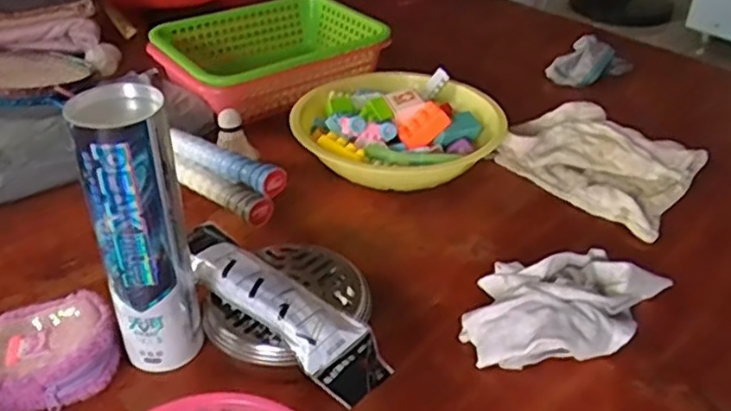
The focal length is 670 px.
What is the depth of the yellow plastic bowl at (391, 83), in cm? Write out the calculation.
Opposite edges: (290, 129), (507, 129)
Actual size ≈ 26.5 cm
Size in the image = 507 − 290 = 217 px
Depth = focal length × actual size / size in the image = 670 × 26.5 / 217 = 81.8 cm
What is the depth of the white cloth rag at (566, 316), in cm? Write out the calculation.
Opposite edges: (462, 315), (672, 285)
Actual size ≈ 19.0 cm
Size in the image = √((672 − 462)² + (315 − 285)²) = 212 px
Depth = focal length × actual size / size in the image = 670 × 19.0 / 212 = 60.0 cm
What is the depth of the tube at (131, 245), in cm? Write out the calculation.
Opposite edges: (107, 84), (181, 367)
Actual size ≈ 22.4 cm
Size in the image = √((181 − 107)² + (367 − 84)²) = 293 px
Depth = focal length × actual size / size in the image = 670 × 22.4 / 293 = 51.2 cm
